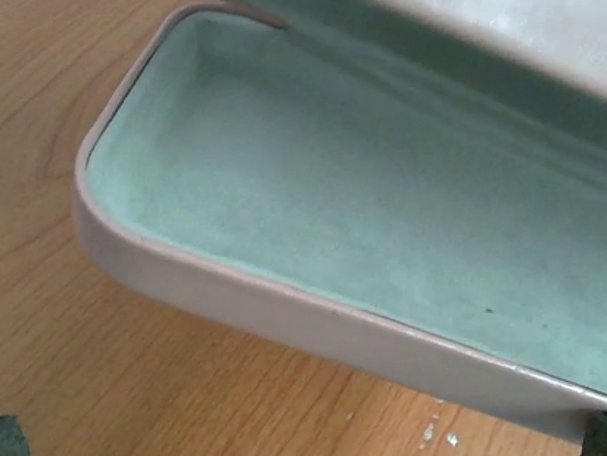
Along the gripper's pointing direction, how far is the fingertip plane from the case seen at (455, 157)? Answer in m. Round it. 0.06 m
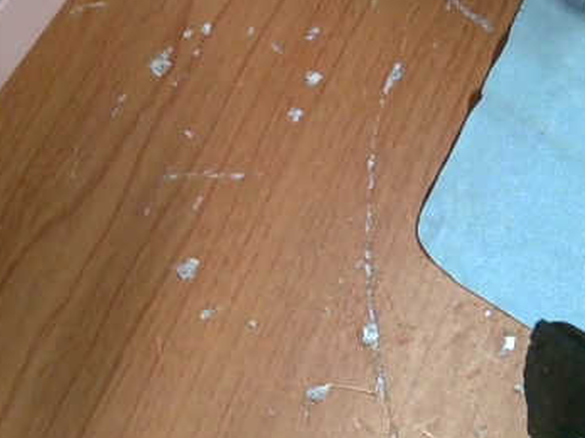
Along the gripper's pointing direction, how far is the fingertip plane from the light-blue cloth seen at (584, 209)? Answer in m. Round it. 0.10 m
